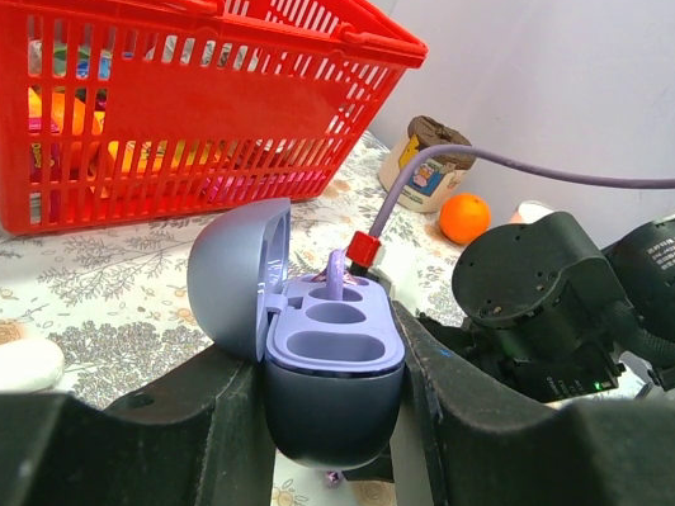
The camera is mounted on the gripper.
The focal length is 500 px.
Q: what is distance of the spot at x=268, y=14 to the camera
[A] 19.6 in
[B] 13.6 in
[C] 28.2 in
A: [C]
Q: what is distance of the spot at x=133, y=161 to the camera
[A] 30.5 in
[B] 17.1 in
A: [B]
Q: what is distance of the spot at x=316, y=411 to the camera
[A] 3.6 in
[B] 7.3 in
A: [A]
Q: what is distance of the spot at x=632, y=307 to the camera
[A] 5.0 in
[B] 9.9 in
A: [B]
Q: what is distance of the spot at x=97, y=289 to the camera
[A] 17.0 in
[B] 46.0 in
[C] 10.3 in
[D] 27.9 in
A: [A]
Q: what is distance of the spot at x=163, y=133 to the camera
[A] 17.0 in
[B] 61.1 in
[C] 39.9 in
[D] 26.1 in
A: [A]
